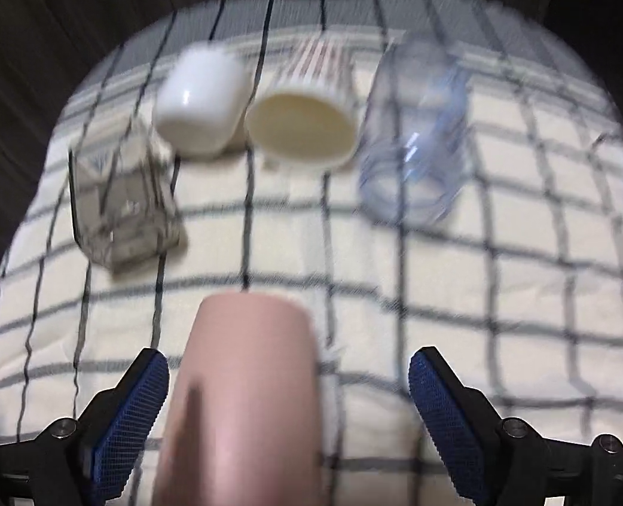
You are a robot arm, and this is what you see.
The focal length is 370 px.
Seen from the camera, the surface at column 390, row 31 lies at a depth of 32.4 cm.
Along the camera's viewing axis, the surface at column 439, row 496 is 16.2 cm out.
The direct distance between the surface at column 330, row 87 and the surface at column 336, row 273 works out to 11.5 cm.
The camera's distance to the surface at column 330, row 87 comes out to 21.0 cm.
The difference in camera distance, the surface at column 52, row 3 minus the surface at column 459, row 404, is 60.5 cm.
The depth of the surface at column 405, row 475 is 17.0 cm.
Seen from the camera, the surface at column 336, row 273 lies at a depth of 22.5 cm.
The surface at column 390, row 31 lies at a distance from the surface at column 405, row 475 of about 38.2 cm.
